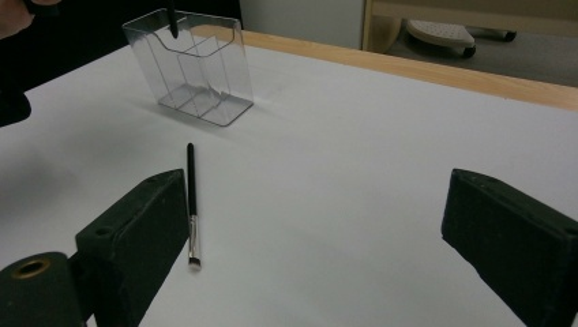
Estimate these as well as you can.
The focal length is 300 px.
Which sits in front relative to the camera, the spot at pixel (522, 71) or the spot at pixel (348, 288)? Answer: It looks like the spot at pixel (348, 288) is nearer.
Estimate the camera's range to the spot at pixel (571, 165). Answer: It's roughly 26.0 cm from the lens.
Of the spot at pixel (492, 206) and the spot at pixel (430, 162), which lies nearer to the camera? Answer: It looks like the spot at pixel (492, 206) is nearer.
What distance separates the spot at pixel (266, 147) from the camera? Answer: About 31.1 cm.
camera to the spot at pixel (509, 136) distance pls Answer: 29.3 cm, roughly.
